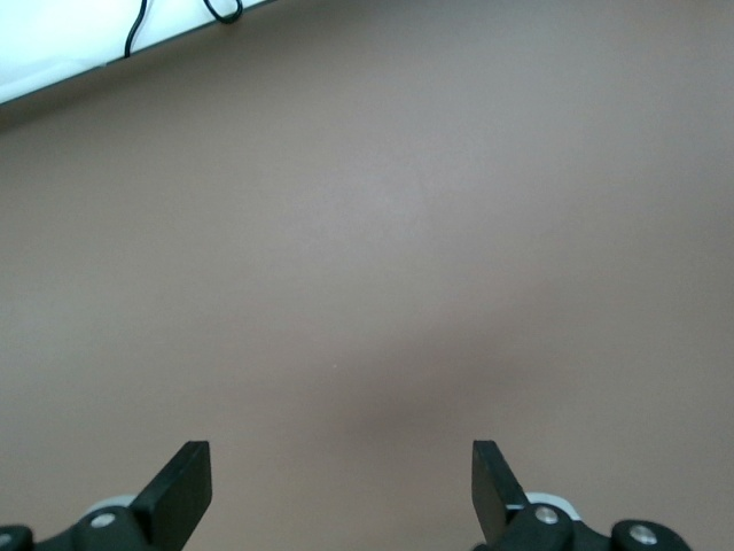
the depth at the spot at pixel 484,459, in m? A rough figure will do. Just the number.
0.13
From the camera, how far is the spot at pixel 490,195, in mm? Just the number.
543
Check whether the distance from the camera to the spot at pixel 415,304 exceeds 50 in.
No.
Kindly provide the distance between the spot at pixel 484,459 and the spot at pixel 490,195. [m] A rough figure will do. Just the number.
0.45
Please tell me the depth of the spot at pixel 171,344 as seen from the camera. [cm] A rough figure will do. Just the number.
58
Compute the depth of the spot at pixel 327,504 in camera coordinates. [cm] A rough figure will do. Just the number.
57
